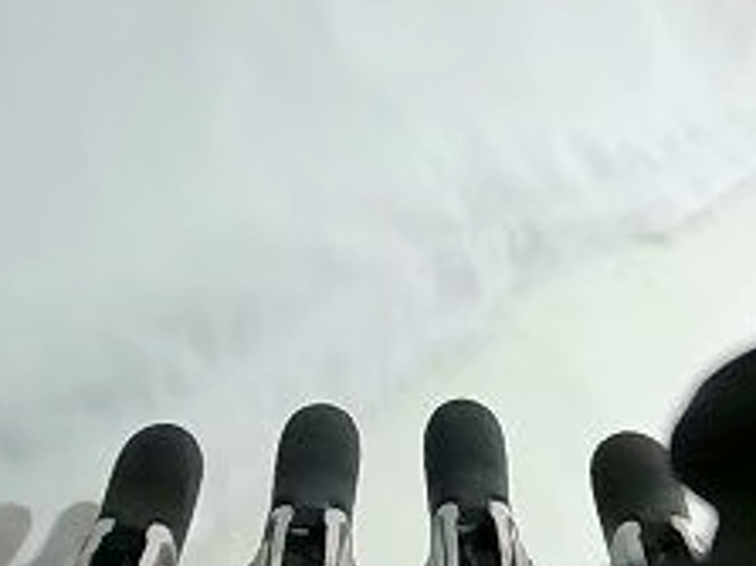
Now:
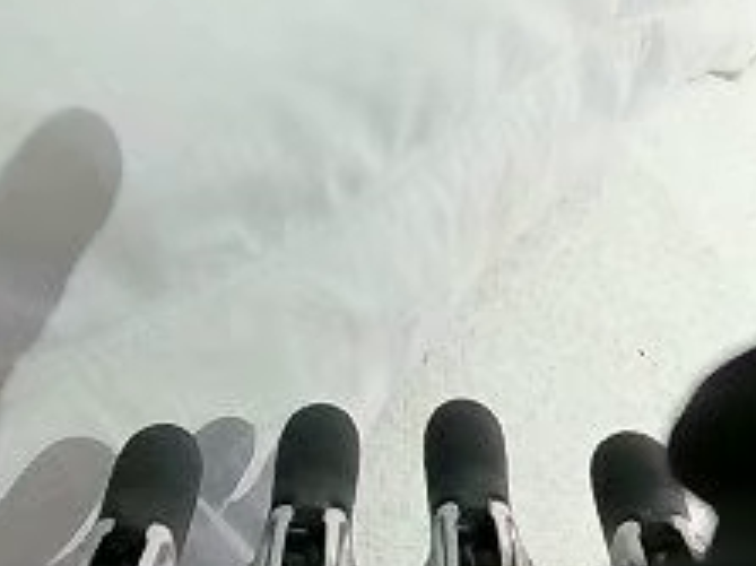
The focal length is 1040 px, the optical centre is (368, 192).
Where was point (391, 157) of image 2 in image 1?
[254, 355]
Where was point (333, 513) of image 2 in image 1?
on the gripper
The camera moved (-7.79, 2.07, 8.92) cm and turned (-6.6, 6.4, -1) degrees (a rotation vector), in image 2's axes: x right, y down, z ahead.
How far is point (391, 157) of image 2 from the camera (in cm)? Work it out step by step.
Match in image 1: (254, 355)
Lens distortion: small
With the camera's turn undone = (254, 355) rotated by (6.6, -6.4, 1) degrees = (135, 233)
Disparity in x = 135 - 391 = -256 px
Pixels from centre = 135 - 368 = -233 px
Depth = (focal length * move right - pixels from centre * move ahead) / disparity = (1040 * (-7.79) - (-233) * 8.92) / (-256) = (-8101.6 - (-2078.36)) / (-256) = -6023.24 / (-256) = 23.5 cm
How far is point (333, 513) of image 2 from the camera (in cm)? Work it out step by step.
Match in image 1: it moves with the camera, so can't triangulate
Depth by eye: about 12.1 cm
